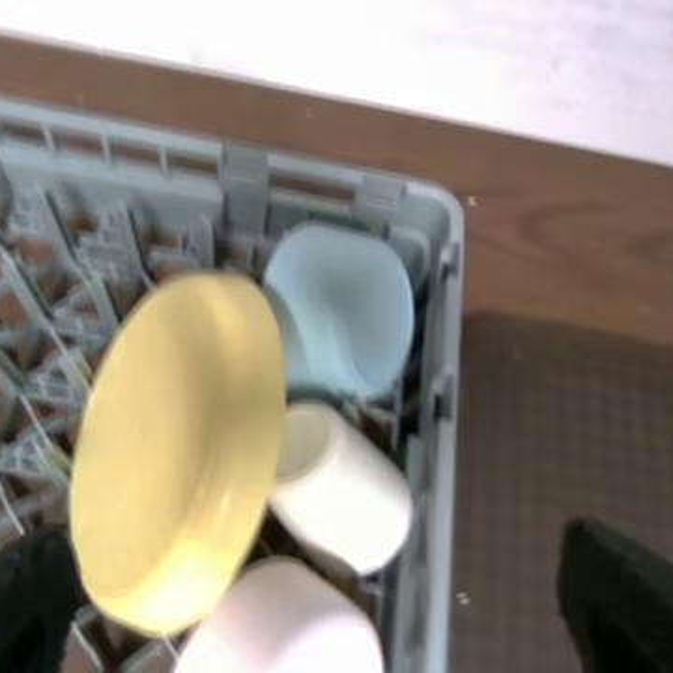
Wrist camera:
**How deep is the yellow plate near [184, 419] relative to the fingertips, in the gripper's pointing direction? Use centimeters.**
15.5 cm

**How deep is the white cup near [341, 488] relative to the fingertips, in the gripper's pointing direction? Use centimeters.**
17.4 cm

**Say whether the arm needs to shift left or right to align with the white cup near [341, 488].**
Right

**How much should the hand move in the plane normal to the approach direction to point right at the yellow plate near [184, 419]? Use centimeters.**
Left 5.6 cm, then down 7.9 cm

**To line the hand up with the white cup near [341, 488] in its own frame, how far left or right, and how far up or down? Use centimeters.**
Right 1.6 cm, then down 13.3 cm

